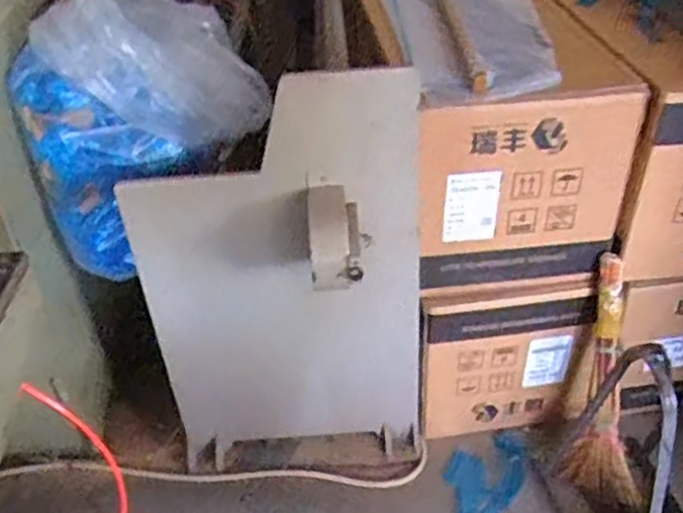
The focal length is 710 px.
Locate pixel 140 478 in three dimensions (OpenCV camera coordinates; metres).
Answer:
(-0.469, 0.519, 1.665)

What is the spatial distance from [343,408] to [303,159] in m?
0.707

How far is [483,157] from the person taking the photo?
1.350 m

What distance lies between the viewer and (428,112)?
1301 millimetres

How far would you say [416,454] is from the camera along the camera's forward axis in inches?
67.31

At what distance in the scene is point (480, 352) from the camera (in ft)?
5.286

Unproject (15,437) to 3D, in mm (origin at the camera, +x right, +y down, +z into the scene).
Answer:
(-813, 453, 1776)

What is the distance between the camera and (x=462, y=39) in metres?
1.509

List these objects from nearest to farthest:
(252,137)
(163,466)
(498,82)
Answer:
1. (498,82)
2. (252,137)
3. (163,466)

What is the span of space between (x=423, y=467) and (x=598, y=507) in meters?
0.393

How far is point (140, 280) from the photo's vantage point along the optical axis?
1.496 meters

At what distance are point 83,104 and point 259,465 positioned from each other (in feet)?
3.019

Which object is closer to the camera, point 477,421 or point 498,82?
point 498,82

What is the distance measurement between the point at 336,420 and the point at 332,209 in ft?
2.160

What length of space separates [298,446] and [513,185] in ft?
2.700

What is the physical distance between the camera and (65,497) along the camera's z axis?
1.810 metres

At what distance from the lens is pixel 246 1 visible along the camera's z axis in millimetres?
2801

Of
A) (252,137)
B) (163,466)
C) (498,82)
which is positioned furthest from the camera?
(163,466)

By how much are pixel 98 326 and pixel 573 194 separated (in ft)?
3.604

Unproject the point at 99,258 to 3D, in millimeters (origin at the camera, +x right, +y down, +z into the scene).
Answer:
(-528, 3, 1553)

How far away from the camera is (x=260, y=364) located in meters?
1.630

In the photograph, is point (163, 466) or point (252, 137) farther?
point (163, 466)

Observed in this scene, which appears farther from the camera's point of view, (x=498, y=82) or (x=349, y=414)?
(x=349, y=414)
